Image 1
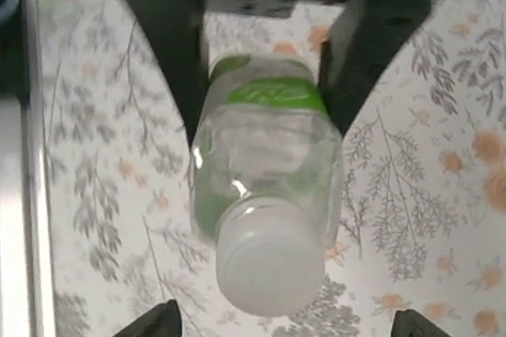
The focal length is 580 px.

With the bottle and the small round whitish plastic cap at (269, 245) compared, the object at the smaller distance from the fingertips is the small round whitish plastic cap.
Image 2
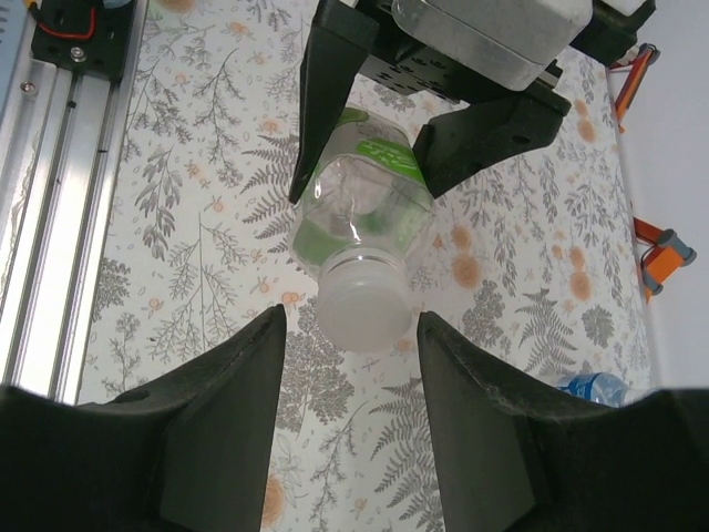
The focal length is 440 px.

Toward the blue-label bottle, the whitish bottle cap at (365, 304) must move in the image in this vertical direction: down.
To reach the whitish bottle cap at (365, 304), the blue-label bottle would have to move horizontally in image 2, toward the left.
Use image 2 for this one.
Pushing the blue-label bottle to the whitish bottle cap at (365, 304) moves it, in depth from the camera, closer
